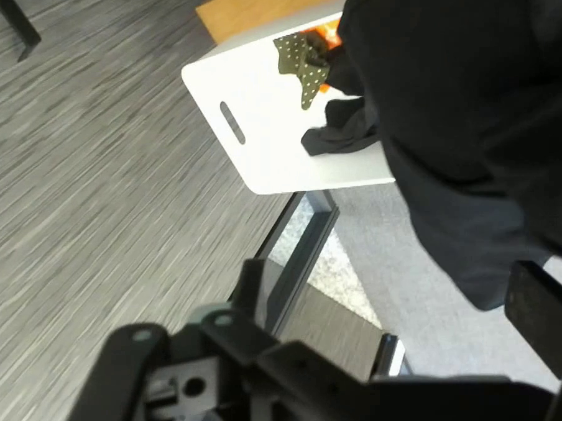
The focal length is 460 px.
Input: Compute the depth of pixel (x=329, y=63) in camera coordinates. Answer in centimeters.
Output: 78.9 cm
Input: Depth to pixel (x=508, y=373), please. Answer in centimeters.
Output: 249.6 cm
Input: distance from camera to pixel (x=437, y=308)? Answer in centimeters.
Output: 235.6 cm
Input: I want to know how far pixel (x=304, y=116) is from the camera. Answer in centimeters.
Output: 94.6 cm
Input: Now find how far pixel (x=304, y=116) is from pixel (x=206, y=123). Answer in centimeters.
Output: 36.0 cm
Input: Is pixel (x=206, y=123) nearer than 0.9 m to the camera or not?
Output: No
